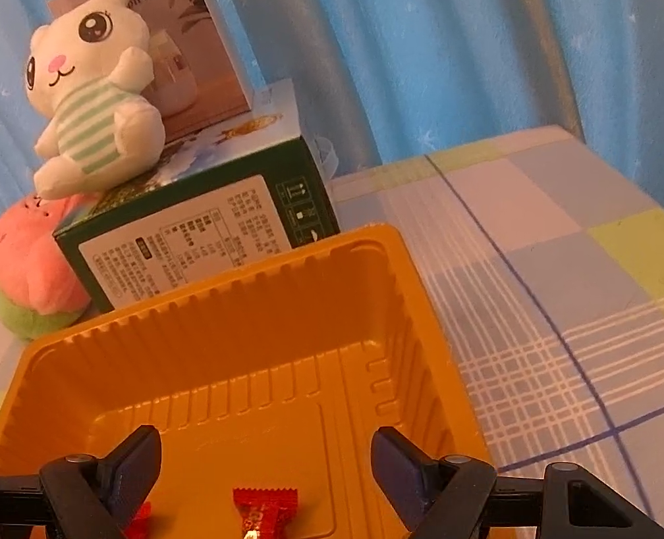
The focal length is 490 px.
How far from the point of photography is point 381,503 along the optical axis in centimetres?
22.1

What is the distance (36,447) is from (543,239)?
393mm

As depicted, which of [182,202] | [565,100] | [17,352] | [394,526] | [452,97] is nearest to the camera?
[394,526]

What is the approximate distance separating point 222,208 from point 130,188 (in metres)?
0.077

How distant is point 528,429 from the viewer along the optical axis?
0.235m

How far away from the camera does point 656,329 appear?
25.4cm

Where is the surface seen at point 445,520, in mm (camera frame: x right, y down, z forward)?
(19, 39, 70)

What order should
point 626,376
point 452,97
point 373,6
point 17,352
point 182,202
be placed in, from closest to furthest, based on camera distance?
point 626,376, point 182,202, point 17,352, point 373,6, point 452,97

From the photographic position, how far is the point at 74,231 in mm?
330

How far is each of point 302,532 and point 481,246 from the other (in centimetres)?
25.3

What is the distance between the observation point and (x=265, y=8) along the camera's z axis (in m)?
0.491

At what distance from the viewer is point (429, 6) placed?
1.852 ft

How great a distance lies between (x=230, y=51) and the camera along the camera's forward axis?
41.3 centimetres

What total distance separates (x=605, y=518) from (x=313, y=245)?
0.773 feet

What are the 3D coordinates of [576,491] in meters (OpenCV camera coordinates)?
(0.048, 0.040, 0.079)

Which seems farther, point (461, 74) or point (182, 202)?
point (461, 74)

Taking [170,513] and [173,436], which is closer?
[170,513]

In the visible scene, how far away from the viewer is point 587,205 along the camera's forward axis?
379 mm

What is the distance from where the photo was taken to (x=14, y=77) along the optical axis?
0.627 m

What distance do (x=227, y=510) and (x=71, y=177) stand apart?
0.259m

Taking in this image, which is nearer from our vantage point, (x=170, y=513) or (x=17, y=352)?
(x=170, y=513)

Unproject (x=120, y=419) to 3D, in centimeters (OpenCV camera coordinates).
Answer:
(-14.9, 10.6, 31.6)

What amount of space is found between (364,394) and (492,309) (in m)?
0.106
